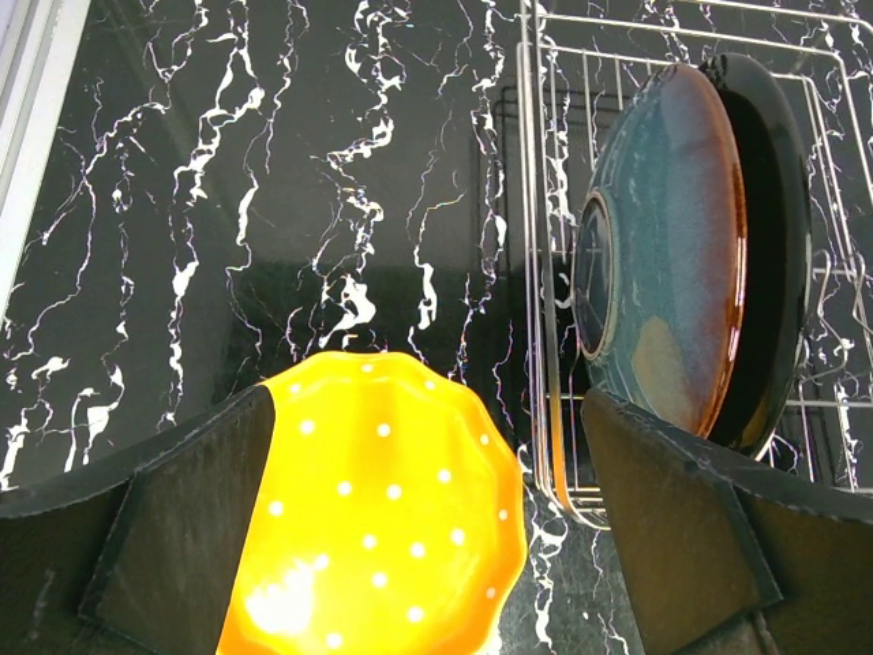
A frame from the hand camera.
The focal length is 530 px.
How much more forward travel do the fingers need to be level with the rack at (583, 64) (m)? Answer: 0.418m
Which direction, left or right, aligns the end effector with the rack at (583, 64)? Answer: right
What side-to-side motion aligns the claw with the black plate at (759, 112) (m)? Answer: 0.129m to the right
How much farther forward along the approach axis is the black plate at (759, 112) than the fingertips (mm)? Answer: 122mm
